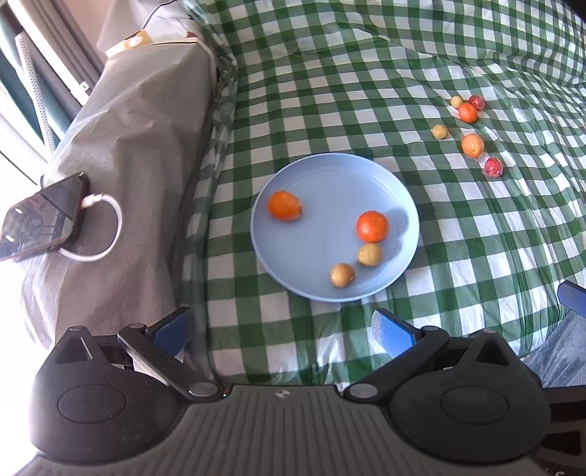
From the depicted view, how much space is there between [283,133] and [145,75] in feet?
0.776

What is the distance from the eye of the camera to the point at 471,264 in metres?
0.282

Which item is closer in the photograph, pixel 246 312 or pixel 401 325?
pixel 401 325

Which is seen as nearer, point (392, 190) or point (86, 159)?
point (86, 159)

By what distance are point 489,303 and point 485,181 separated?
18.9 cm

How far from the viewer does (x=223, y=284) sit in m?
0.316

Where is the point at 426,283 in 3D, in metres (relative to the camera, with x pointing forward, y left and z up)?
(0.284, -0.161, -0.047)

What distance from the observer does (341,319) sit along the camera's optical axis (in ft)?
0.925

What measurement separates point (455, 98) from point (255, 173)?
0.393m

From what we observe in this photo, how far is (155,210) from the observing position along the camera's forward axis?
263 millimetres

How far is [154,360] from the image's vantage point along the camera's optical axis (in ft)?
0.228

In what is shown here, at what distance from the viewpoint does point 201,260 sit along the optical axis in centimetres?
32.4

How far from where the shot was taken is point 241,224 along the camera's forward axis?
35.1cm

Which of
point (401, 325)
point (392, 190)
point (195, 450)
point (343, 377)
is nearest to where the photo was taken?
point (195, 450)

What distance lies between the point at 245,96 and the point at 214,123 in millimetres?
102

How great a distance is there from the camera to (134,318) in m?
0.220

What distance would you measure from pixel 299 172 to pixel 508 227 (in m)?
0.311

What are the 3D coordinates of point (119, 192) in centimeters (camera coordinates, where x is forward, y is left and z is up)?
(23.5, 17.0, 5.2)

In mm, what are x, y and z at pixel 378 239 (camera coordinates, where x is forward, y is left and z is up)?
(296, -103, 4)

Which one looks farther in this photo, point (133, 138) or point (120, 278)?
point (133, 138)

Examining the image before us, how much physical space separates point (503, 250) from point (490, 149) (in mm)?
191

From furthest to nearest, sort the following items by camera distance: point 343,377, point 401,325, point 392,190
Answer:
1. point 392,190
2. point 343,377
3. point 401,325

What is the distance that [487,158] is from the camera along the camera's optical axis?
342mm
